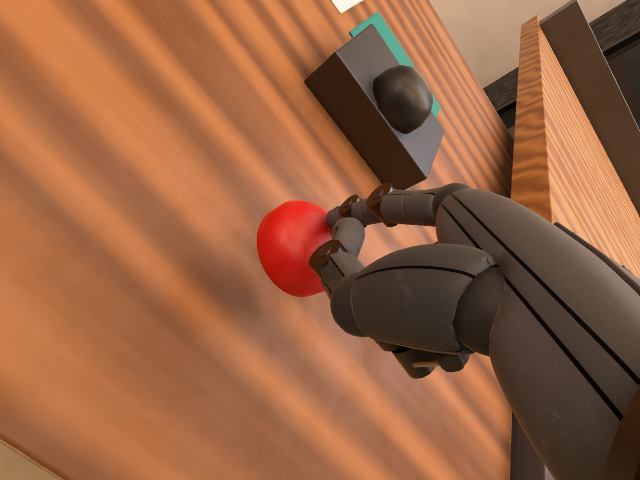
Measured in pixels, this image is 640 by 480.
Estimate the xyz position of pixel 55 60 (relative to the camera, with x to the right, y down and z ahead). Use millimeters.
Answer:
(-127, -86, 180)

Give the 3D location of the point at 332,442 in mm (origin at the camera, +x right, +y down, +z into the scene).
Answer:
(7, 117, 217)

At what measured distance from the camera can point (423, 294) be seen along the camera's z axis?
0.081 m

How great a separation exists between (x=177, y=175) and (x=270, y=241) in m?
0.075

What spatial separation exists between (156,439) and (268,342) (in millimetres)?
71

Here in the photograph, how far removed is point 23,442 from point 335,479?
0.152 m

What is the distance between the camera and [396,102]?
301 mm

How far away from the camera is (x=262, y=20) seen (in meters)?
0.307

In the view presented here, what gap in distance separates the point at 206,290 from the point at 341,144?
7.39 inches

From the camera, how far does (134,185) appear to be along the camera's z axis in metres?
0.187

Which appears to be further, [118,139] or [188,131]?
[188,131]

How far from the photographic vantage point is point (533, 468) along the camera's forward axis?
0.329m

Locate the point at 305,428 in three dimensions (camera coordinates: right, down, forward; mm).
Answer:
(-8, 104, 208)

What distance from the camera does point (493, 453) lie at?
12.99 inches

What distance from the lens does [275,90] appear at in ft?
0.946

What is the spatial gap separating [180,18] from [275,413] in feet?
0.821

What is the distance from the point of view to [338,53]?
11.50 inches

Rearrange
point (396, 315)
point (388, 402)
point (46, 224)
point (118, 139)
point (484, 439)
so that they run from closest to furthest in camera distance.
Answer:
point (396, 315) < point (46, 224) < point (118, 139) < point (388, 402) < point (484, 439)

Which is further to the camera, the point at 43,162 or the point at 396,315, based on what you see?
the point at 43,162

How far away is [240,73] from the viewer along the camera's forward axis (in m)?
0.267

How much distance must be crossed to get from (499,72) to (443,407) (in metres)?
3.007

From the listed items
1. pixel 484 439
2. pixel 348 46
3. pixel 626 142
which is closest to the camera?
pixel 348 46

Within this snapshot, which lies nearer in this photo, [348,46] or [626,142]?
[348,46]
